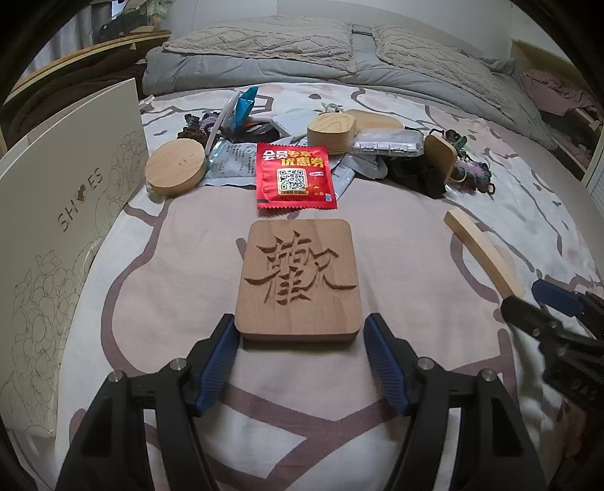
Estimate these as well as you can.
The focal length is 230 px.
From the camera's viewpoint, the farther of point (x=484, y=198) and point (x=275, y=383) is point (x=484, y=198).
The camera is separated from point (x=281, y=64) by 55 centimetres.
Point (x=377, y=198) sits 19 centimetres from the camera.
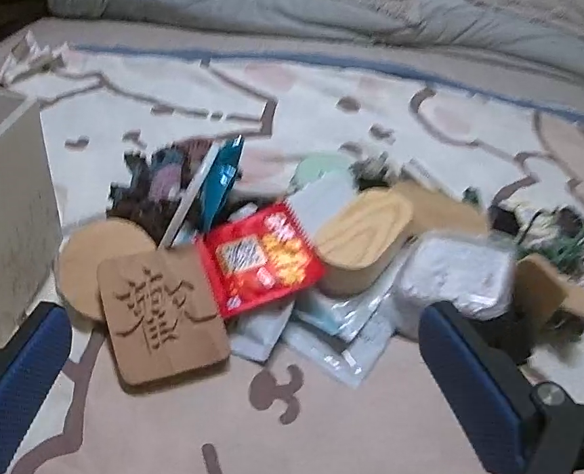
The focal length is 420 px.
From the camera's viewpoint, the farther of point (x=473, y=211) and point (x=547, y=29) is point (x=547, y=29).
The camera is separated from point (x=74, y=189) by 32 centimetres.
Point (x=410, y=363) sits 24 centimetres from the camera.
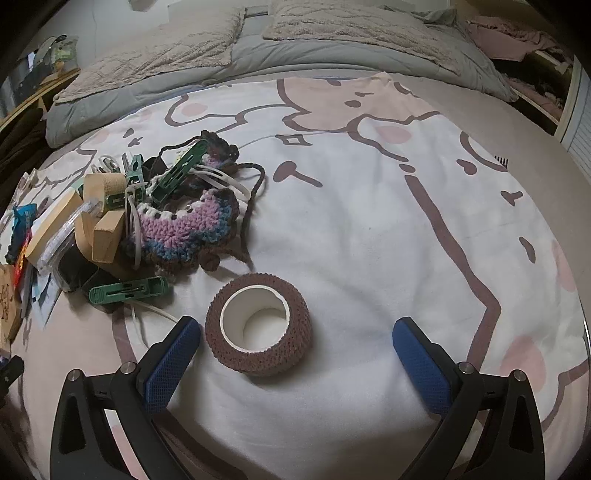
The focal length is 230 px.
From the camera's viewpoint, the farther of point (x=305, y=288) and point (x=133, y=139) is point (x=133, y=139).
The camera is separated from point (x=451, y=194) by 14 centimetres.
Point (x=250, y=168) sits 16 centimetres from the camera.
